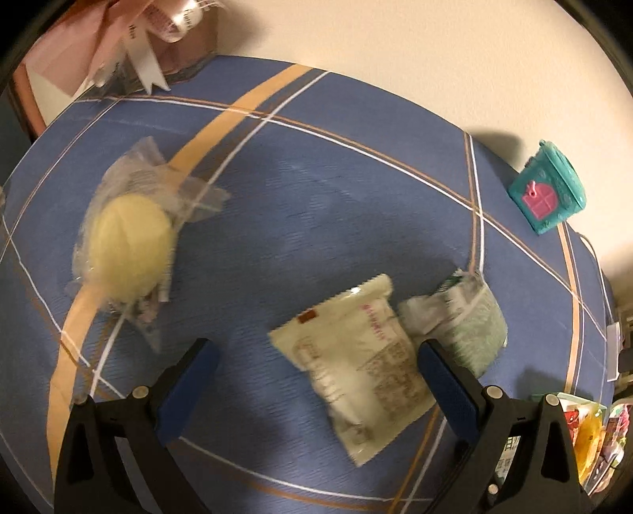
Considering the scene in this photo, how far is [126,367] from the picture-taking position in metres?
0.095

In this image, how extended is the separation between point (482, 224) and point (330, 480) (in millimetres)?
217

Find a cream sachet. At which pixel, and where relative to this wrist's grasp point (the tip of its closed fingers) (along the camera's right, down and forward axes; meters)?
(356, 372), offset (0.018, 0.010, -0.030)

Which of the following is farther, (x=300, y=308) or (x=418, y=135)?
(x=418, y=135)

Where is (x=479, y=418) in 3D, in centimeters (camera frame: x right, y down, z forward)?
(5.2, 4.7, 5.3)

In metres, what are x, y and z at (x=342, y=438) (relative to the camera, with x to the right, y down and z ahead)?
(0.013, 0.082, 0.099)

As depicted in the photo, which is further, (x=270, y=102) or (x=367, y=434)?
(x=270, y=102)

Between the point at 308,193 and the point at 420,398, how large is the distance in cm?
13.7

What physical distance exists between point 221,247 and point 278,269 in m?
0.035

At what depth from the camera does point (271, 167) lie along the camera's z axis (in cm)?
15.5

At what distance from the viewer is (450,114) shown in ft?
0.752

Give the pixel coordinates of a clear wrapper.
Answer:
(126,245)

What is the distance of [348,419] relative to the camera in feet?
0.311

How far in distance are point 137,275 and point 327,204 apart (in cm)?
11.6

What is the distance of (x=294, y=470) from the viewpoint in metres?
0.093

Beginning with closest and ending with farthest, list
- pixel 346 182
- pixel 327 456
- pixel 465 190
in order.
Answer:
pixel 327 456
pixel 346 182
pixel 465 190

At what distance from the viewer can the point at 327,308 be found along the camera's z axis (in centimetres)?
11.5

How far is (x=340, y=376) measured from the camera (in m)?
0.099

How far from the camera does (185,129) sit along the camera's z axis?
0.525 feet
